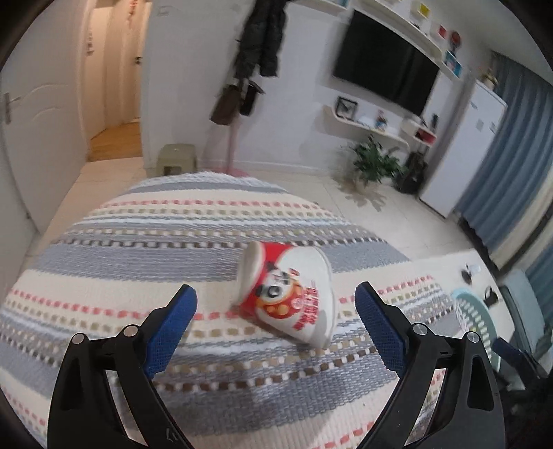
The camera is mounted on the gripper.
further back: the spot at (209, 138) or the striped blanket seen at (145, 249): the spot at (209, 138)
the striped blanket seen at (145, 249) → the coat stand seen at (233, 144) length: 132 centimetres
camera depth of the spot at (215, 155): 157 centimetres
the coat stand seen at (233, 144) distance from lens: 134 centimetres
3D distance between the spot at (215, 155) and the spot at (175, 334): 168 centimetres
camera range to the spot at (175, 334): 8 centimetres
